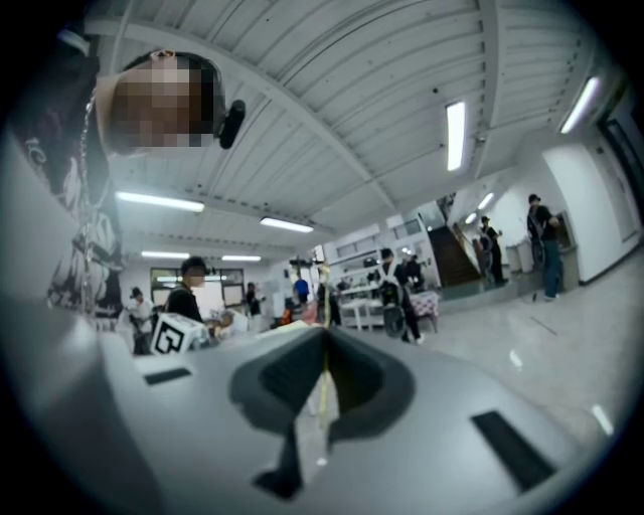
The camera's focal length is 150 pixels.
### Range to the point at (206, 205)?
It's about 194.4 cm away.

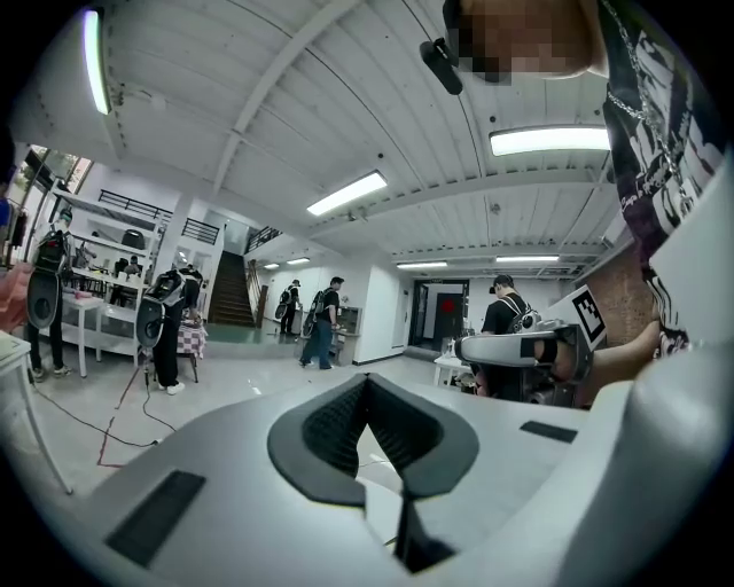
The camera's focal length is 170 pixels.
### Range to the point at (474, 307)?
It's about 456.6 cm away.

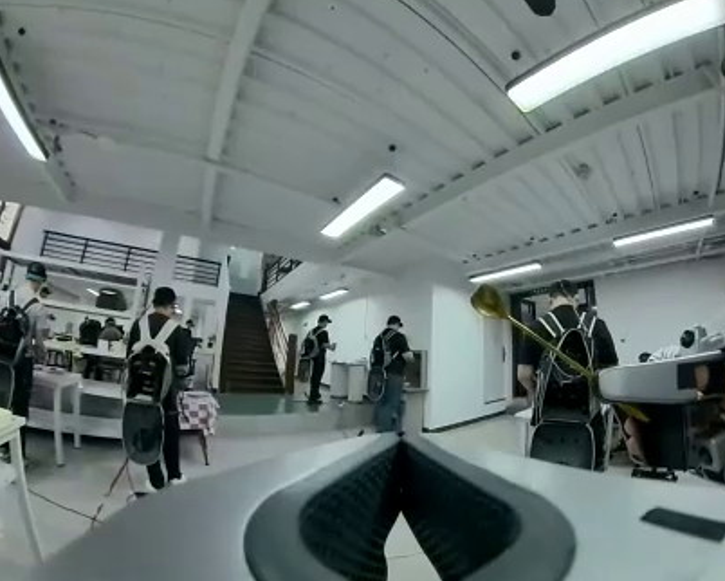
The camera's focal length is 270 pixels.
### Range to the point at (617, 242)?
It's about 233.2 cm away.

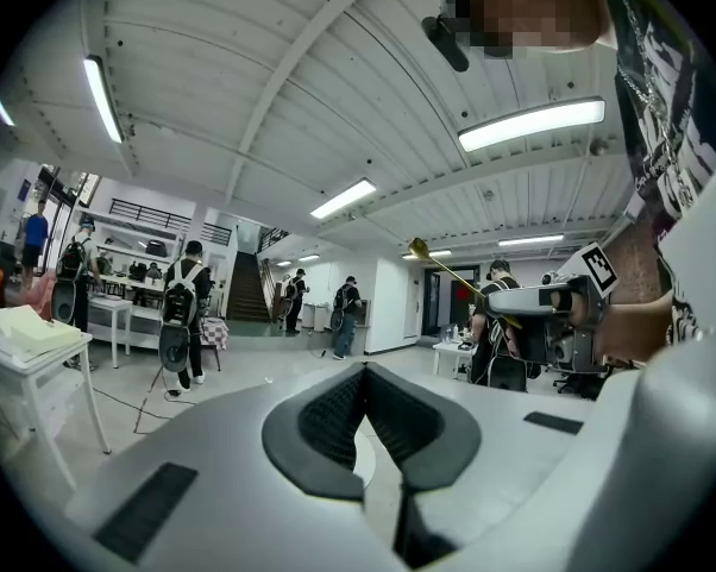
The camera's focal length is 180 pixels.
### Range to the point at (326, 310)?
It's about 496.3 cm away.

